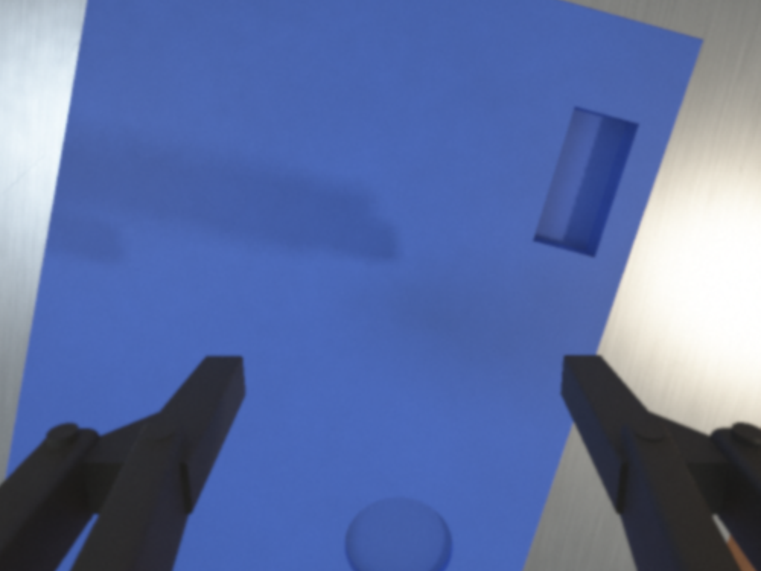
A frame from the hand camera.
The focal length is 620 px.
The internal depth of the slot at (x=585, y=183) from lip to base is 1.0 centimetres.
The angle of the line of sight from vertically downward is 15 deg.
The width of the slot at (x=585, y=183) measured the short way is 1.9 centimetres.
